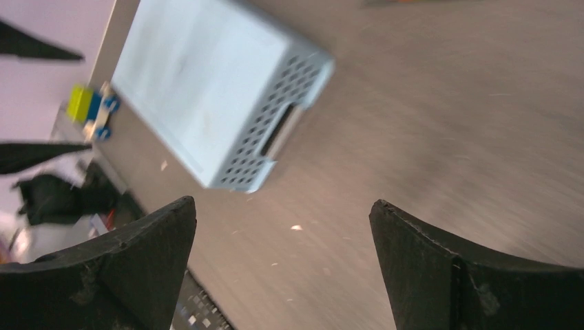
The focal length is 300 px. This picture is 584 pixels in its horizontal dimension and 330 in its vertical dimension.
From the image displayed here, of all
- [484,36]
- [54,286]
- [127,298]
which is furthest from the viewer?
[484,36]

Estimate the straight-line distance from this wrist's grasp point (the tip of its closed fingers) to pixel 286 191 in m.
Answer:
0.244

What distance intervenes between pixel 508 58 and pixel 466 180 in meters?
0.117

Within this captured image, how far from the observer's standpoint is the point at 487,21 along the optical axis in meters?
0.277

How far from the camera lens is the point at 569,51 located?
24.8 cm

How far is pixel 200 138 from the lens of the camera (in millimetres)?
355

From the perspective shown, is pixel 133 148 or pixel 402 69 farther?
pixel 133 148

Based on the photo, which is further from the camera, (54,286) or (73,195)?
(73,195)

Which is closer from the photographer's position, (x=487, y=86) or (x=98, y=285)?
(x=98, y=285)

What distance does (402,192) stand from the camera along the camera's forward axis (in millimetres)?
317

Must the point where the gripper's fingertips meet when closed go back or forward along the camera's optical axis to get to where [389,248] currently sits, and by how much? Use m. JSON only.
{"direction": "back", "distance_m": 0.028}

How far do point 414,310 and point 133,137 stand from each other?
587mm

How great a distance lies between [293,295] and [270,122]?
0.225m

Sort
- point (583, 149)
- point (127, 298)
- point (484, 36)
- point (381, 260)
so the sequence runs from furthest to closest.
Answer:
1. point (484, 36)
2. point (583, 149)
3. point (381, 260)
4. point (127, 298)

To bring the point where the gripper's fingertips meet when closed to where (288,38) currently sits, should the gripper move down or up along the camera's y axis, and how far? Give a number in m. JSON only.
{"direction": "up", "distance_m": 0.149}

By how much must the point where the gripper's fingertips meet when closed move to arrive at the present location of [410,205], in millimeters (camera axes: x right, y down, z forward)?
(132, 21, 164)

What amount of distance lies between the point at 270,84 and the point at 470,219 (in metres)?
0.239

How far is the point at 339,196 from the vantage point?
354mm

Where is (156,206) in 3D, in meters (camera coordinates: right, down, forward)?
(-0.237, 0.068, 0.534)

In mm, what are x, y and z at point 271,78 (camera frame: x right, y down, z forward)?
(-17, -93, 307)

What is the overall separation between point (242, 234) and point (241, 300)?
0.321 ft

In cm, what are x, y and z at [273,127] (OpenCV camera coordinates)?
(-1.8, -5.0, 36.1)

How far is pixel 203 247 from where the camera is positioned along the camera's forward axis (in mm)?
472

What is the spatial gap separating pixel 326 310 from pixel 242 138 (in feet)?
0.761

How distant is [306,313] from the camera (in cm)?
37.8

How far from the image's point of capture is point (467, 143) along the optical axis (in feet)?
0.939

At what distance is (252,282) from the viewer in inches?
16.62
